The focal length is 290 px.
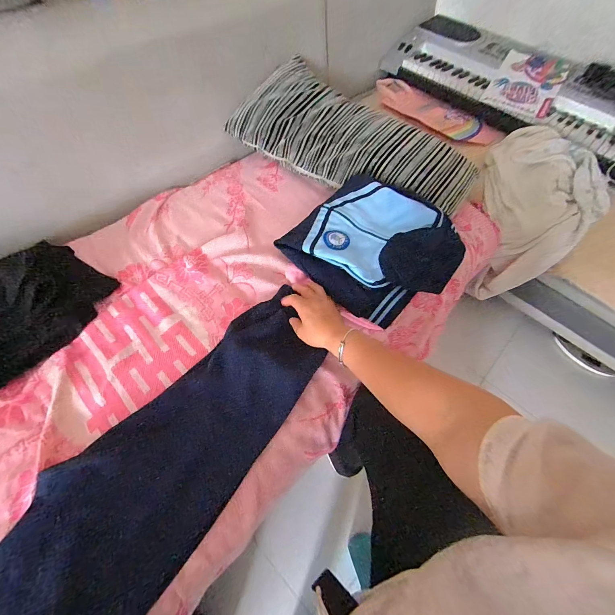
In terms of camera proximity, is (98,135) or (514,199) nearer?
(98,135)

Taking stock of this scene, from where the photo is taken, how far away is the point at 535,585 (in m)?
0.177

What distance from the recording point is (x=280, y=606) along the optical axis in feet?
2.181

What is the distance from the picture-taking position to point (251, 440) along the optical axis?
1.524 ft

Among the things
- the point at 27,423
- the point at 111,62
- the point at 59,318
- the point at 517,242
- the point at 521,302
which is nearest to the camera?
the point at 27,423

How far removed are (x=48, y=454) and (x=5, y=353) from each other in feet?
0.596

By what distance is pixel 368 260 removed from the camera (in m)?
0.566

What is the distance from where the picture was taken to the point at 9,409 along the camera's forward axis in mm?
456

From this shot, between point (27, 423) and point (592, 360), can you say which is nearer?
point (27, 423)

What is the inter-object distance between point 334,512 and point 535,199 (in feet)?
3.882

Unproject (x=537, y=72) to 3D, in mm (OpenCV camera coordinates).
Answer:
(1110, -1133, 1418)

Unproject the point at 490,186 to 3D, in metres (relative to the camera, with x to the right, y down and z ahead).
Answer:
(0.611, -0.403, 0.981)

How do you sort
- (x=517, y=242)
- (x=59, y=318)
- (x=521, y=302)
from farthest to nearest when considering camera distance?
(x=521, y=302), (x=517, y=242), (x=59, y=318)

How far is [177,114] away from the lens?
827 millimetres

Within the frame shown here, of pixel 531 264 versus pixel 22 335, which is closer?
pixel 22 335

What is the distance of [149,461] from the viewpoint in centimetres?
44.7

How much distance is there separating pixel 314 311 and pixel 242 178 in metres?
0.536

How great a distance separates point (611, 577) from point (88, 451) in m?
0.557

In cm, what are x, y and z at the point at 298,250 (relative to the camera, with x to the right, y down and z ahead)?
(-1.7, -11.6, 59.5)

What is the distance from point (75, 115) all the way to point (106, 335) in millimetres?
559

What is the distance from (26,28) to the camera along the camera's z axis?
57.5 centimetres

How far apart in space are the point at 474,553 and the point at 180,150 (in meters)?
1.060

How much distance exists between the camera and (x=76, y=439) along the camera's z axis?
45.2cm
